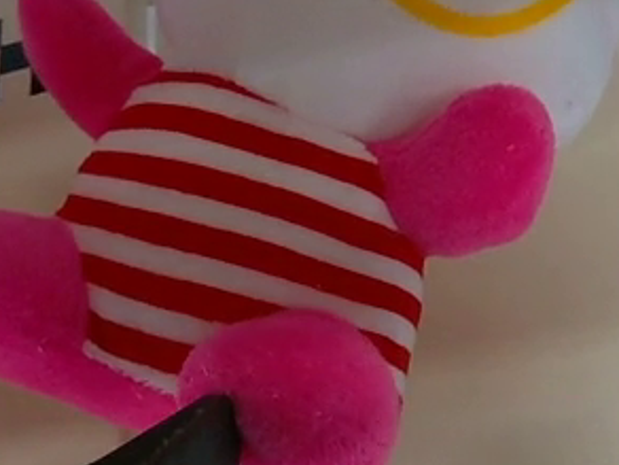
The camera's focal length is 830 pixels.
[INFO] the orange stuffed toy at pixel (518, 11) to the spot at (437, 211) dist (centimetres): not found
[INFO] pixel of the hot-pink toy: (246, 236)
